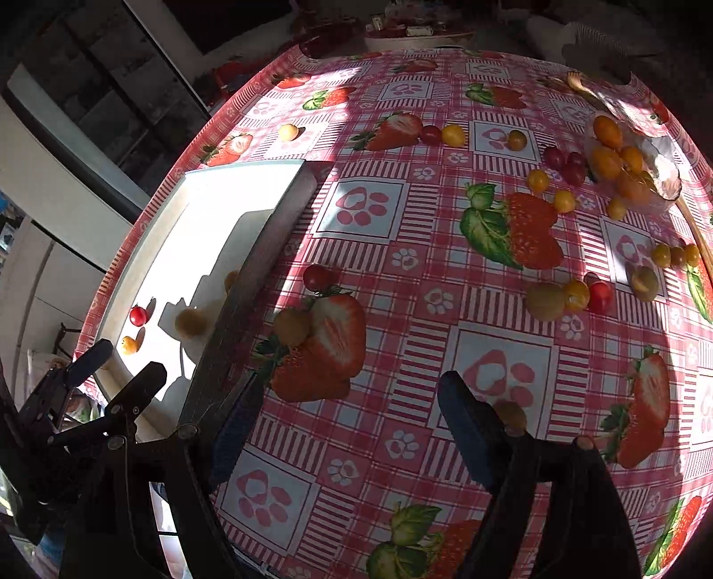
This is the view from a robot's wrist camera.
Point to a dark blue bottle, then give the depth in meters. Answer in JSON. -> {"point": null, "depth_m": null}
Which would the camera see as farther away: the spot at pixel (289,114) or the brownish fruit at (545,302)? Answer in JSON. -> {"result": "spot at pixel (289,114)"}
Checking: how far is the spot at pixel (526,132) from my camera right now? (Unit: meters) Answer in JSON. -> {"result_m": 0.211}
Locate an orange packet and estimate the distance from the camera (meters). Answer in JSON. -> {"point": null, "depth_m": null}
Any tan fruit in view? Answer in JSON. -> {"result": true}
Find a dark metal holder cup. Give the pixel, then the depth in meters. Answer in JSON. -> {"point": null, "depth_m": null}
